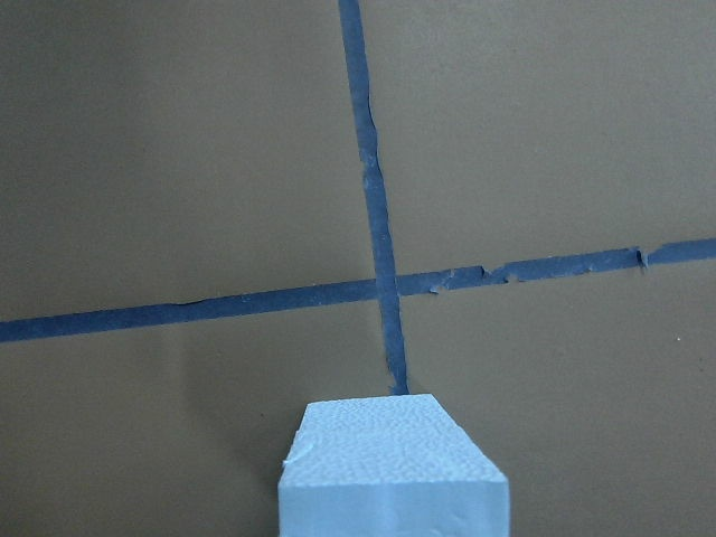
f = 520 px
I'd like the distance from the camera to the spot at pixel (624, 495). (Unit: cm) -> Close to 25.0 cm.
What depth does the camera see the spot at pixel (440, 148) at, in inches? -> It's about 9.9 in away.
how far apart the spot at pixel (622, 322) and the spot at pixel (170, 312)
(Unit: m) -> Straight line: 0.216 m.
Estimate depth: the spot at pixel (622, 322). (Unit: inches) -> Close to 9.9 in.
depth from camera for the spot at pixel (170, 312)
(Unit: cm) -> Its depth is about 24.3 cm.
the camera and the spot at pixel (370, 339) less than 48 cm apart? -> yes
